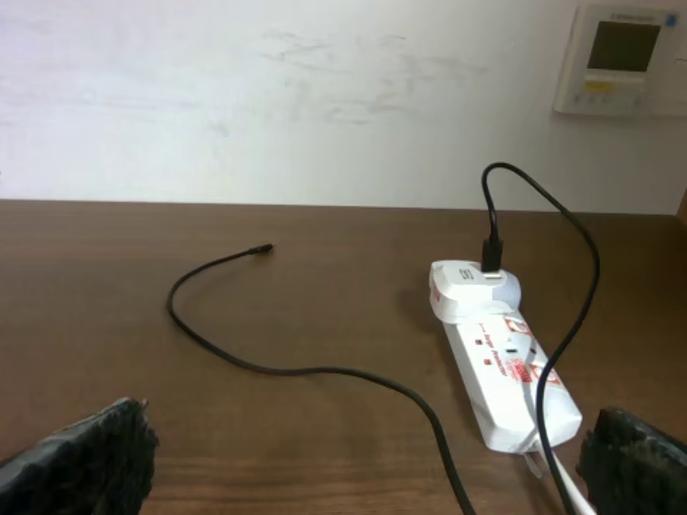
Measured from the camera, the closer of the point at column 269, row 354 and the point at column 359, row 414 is the point at column 359, row 414.
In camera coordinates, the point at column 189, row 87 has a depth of 54.4 centimeters.
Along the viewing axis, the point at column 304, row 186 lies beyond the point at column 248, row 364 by 25.7 centimeters.
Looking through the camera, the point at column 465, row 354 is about 34.0 centimeters away.
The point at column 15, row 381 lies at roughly 33.3 centimeters from the camera.
